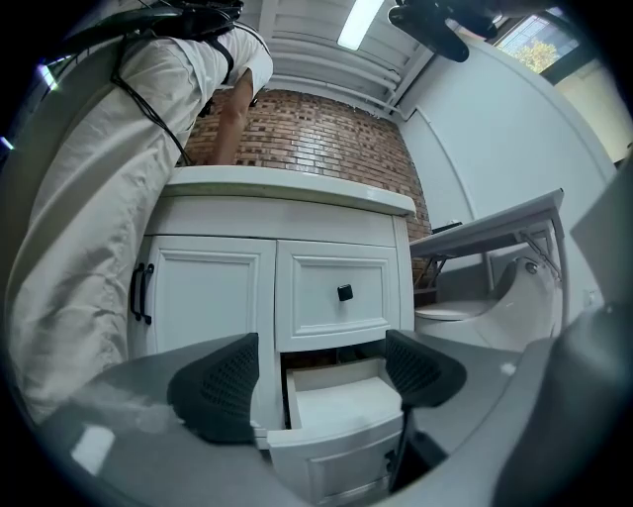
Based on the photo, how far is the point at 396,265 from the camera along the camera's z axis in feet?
1.137

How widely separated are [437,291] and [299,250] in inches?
41.49

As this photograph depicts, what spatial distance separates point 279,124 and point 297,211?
109.2 centimetres

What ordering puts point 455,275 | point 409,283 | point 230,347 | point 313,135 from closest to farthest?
point 230,347 → point 409,283 → point 455,275 → point 313,135

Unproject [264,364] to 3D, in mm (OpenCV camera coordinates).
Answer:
(-102, 208, 238)

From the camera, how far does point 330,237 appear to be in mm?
322

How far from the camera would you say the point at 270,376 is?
234 mm

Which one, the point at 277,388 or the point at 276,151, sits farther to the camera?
the point at 276,151

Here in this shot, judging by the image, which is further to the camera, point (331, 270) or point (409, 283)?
point (409, 283)

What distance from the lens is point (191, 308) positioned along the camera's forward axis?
0.227m

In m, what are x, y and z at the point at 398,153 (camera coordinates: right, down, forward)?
(0.716, -0.909, 1.092)

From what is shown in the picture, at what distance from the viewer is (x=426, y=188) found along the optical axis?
3.349 ft

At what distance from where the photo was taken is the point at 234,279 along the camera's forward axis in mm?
260

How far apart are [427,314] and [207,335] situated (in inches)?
28.64

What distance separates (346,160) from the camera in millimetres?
939

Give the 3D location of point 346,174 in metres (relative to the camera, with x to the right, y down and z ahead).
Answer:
(0.190, -0.537, 0.913)

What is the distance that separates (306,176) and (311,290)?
238mm

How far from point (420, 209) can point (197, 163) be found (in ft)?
5.280

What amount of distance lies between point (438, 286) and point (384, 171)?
92.7 cm

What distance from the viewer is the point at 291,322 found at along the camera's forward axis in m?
0.268

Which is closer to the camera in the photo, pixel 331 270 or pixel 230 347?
pixel 230 347

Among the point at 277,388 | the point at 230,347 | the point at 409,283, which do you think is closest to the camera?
the point at 230,347

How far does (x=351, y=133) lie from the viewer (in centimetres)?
101.9
